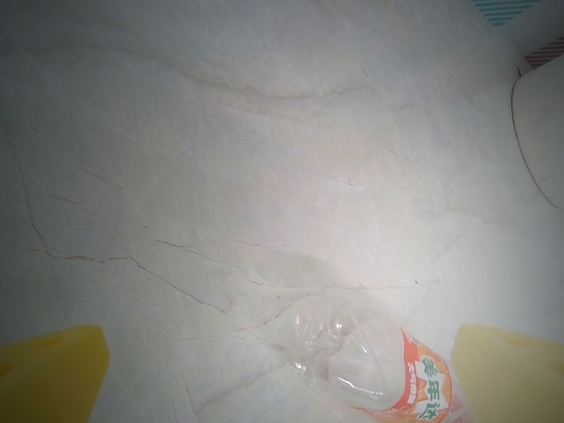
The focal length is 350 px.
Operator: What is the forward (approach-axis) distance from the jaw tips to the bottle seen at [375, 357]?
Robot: 6.1 cm
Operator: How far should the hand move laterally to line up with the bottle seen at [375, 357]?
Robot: right: 5.1 cm
